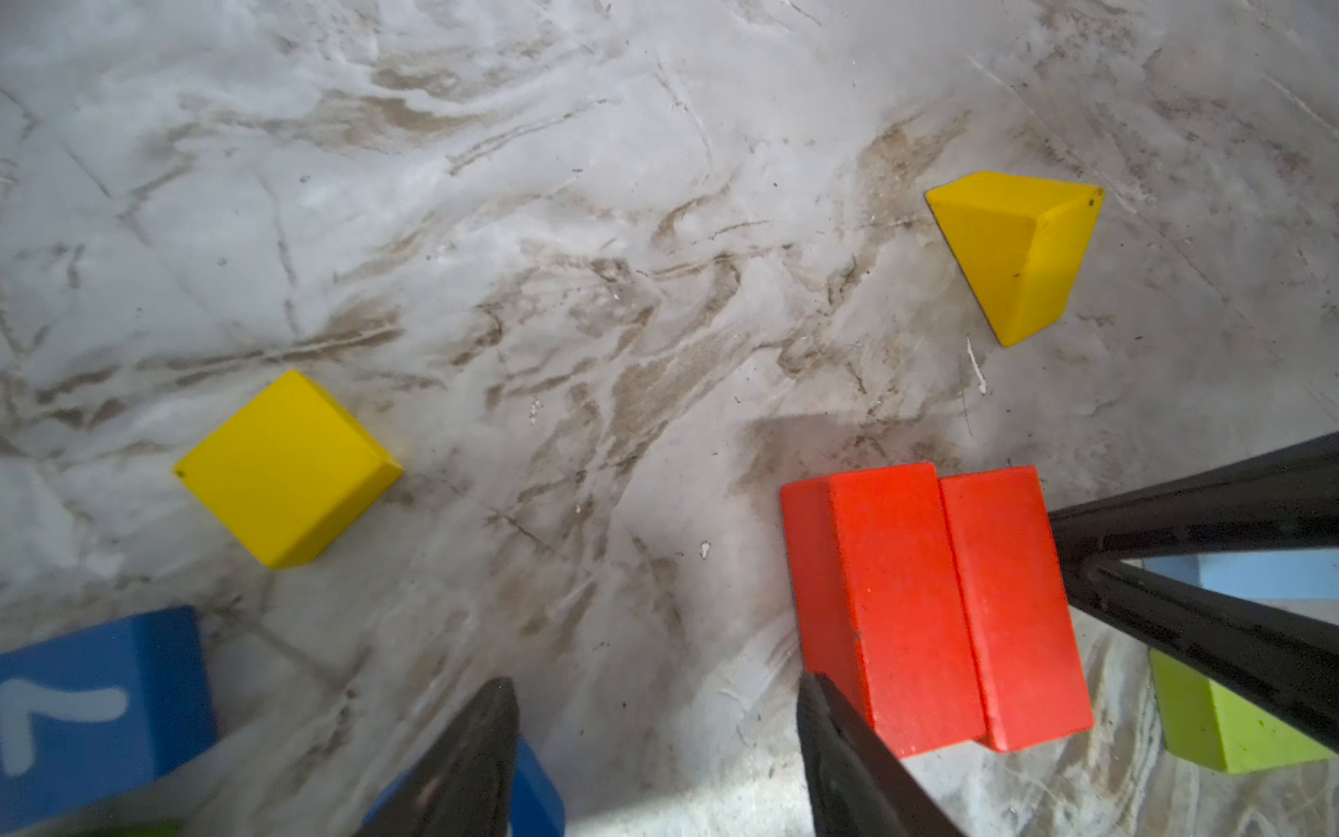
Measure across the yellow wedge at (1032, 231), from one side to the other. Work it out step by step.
Actual size ≈ 4.5 cm
Edge pixels: (1003, 174), (1068, 298)
Apparent size = √((1068 − 1003)² + (298 − 174)²) = 140 px
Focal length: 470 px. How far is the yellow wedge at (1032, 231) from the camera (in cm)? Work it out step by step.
Depth = focal length × actual size ÷ apparent size = 470 × 4.5 ÷ 140 = 15.1 cm
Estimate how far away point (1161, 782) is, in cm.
14.8
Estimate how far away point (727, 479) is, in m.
0.137
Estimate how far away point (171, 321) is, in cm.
11.7
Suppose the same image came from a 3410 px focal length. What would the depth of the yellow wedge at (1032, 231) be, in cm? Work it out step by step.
Depth = focal length × actual size ÷ apparent size = 3410 × 4.5 ÷ 140 = 109.6 cm
